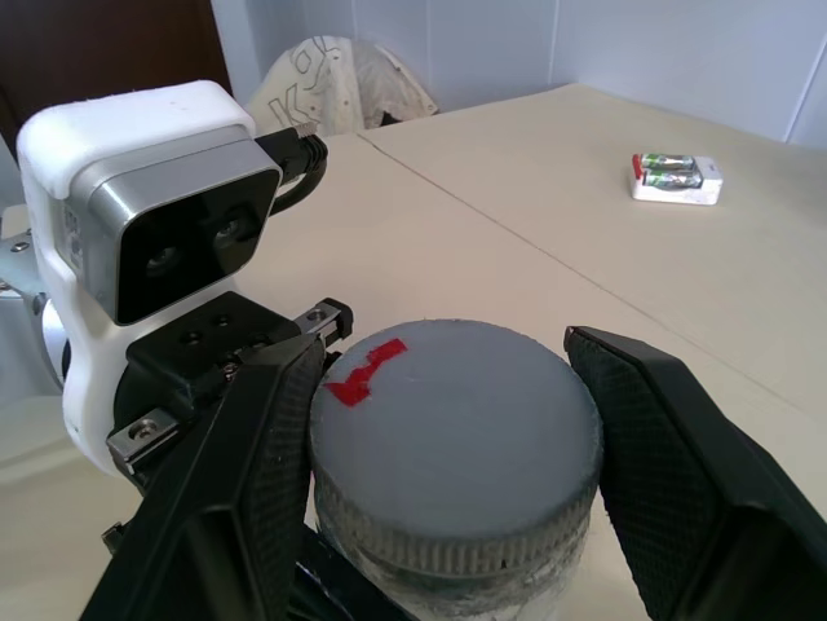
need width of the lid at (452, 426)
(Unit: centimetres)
4.4 centimetres

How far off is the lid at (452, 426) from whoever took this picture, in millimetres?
81 millimetres

